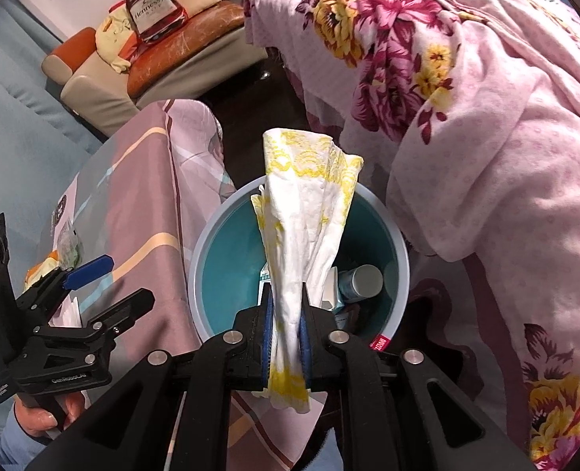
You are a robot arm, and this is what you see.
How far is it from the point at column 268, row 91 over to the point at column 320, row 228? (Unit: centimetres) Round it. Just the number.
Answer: 115
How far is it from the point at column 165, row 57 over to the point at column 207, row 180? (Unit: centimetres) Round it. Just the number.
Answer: 81
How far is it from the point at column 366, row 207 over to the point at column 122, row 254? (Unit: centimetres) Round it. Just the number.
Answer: 29
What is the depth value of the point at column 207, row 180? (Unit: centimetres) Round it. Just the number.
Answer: 44
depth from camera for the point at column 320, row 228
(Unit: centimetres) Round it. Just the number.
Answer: 13
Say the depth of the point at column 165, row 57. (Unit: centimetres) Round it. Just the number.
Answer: 73
